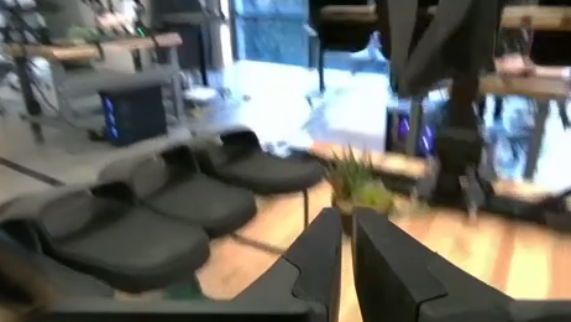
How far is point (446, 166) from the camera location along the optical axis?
0.74m

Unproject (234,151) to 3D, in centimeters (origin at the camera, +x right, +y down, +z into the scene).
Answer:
(-6.9, -1.3, 55.0)

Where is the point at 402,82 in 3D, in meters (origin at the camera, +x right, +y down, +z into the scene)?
(0.068, -0.045, 0.226)

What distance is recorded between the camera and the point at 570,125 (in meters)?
2.79

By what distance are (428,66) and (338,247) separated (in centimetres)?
17.6

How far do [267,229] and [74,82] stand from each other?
3.27 meters

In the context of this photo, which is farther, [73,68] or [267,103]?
[267,103]

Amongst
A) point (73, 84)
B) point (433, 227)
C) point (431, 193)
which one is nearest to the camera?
point (433, 227)

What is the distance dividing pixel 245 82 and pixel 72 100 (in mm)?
2256

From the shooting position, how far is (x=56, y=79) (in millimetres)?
3285

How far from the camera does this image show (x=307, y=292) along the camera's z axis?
61mm

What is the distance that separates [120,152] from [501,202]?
3.19m

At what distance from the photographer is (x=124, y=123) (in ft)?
11.11

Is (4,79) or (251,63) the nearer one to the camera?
(4,79)

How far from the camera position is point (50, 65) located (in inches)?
127.23

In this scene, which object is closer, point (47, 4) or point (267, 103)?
point (47, 4)

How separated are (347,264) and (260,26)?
16.883 feet

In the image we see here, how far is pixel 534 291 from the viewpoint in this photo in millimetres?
525

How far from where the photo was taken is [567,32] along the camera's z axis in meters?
0.21

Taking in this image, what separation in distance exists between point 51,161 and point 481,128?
10.998 ft

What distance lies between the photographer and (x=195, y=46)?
4427 mm

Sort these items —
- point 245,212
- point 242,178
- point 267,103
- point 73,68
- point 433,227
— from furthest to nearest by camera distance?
point 267,103, point 73,68, point 433,227, point 242,178, point 245,212

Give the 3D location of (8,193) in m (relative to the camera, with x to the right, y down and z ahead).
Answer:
(-1.815, 0.214, 2.729)
